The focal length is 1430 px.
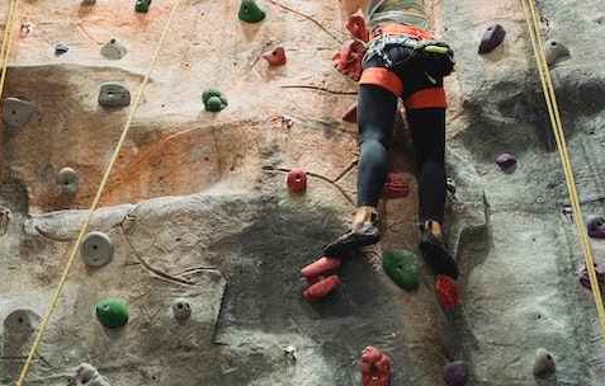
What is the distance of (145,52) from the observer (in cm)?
495

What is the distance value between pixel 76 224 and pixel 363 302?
985 mm

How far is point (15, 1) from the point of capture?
203 inches

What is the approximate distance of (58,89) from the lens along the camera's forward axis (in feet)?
15.8

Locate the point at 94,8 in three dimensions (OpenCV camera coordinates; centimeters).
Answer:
(-76, -67, 517)

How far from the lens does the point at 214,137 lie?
449cm

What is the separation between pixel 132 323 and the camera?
412 cm

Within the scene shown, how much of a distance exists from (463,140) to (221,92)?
0.82m

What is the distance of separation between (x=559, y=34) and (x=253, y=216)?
4.82ft

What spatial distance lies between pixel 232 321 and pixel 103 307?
1.29 feet

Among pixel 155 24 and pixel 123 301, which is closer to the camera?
pixel 123 301

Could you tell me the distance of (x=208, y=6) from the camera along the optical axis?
5.02 metres

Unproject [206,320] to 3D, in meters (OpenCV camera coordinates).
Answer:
(-0.27, 0.36, 4.03)

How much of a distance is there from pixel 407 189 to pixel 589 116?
83 cm

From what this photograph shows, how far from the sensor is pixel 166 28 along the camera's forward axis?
16.1 feet

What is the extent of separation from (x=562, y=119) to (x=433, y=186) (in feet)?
2.58

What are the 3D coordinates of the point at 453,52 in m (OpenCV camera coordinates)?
(0.50, -0.47, 4.85)

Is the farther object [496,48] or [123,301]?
[496,48]

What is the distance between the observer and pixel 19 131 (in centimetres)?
478

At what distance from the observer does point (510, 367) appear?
165 inches
